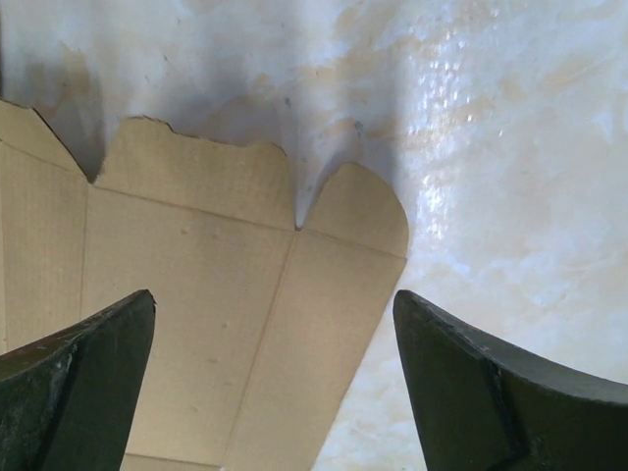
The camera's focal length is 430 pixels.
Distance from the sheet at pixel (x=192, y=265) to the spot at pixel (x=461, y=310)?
5.2 inches

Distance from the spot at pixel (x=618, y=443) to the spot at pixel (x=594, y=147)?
6.0 inches

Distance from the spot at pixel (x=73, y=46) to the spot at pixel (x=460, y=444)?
7.5 inches

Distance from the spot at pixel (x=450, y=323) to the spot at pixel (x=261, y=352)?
5.3 inches

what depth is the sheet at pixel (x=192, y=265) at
8.0 inches

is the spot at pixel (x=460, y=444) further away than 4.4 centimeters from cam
Yes

